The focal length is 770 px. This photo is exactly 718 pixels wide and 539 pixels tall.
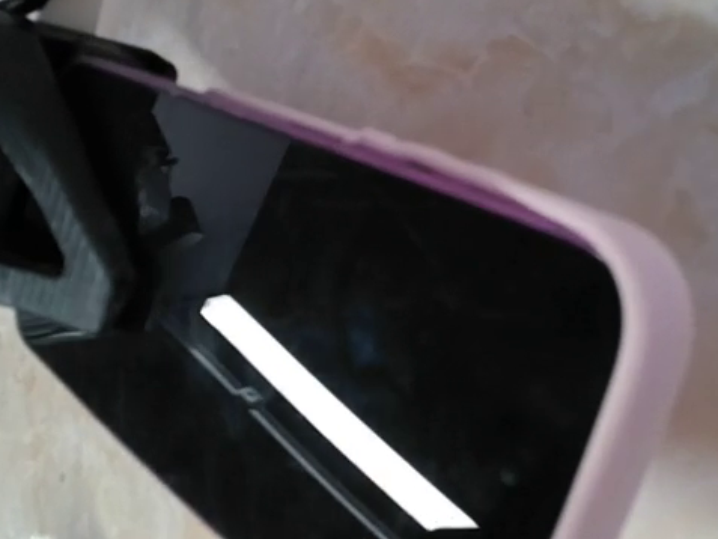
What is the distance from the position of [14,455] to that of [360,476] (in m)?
0.33

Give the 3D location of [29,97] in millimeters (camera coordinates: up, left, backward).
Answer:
(37, 72, -158)

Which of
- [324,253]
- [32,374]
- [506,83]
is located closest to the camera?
[324,253]

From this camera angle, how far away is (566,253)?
87 mm

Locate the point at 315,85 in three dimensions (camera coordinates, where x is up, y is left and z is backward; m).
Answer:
(0.059, 0.014, -0.242)

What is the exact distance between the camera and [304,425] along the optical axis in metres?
0.11

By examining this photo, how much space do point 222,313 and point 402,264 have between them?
0.04 metres

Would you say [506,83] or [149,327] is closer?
[149,327]

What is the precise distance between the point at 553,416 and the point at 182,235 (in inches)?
2.99

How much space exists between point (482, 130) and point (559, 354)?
0.11 m

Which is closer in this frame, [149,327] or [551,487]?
[551,487]

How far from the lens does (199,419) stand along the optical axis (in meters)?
0.13

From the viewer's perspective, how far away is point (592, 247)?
0.279 ft

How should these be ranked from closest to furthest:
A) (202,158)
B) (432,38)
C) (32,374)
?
(202,158), (432,38), (32,374)

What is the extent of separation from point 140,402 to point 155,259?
0.03m

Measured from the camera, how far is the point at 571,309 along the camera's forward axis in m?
0.09

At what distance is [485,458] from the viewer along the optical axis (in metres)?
0.09

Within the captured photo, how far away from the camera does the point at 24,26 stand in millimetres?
179

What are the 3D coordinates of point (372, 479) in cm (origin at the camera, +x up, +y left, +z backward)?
(-2.9, -0.2, -10.5)

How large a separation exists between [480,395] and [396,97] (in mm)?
137

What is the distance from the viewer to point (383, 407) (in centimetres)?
10.4

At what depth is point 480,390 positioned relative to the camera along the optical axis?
0.09m

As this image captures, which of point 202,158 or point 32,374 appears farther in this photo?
point 32,374
